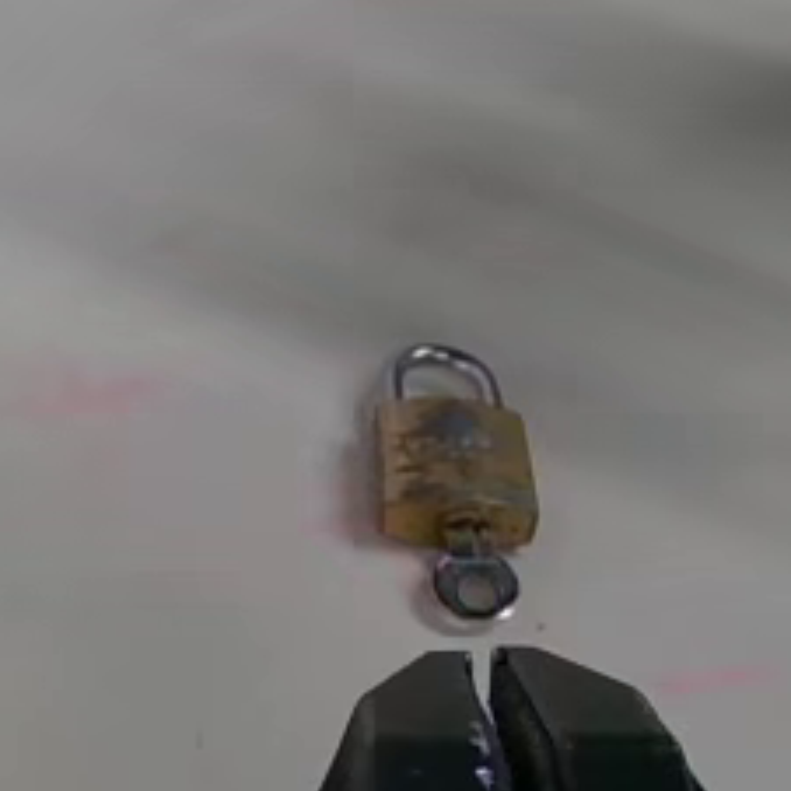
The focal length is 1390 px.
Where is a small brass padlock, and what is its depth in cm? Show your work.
Location: (460, 495)
Endpoints: (379, 481), (533, 481)
Size in pixels = 533 - 379 = 154 px
Actual size ≈ 2.2 cm
Distance = focal length × actual size / size in pixels = 1390 × 2.2 / 154 = 19.9 cm
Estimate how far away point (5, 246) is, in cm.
23.1
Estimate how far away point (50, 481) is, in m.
0.20
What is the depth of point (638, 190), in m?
0.27
